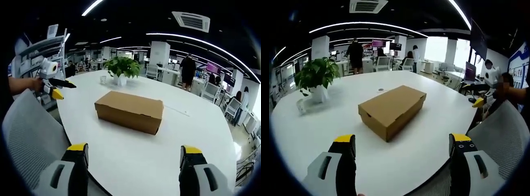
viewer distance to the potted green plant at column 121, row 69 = 737 mm
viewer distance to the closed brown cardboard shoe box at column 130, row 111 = 334 mm
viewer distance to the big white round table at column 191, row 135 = 347 mm
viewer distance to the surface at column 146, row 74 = 3352 mm
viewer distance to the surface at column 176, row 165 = 221 mm
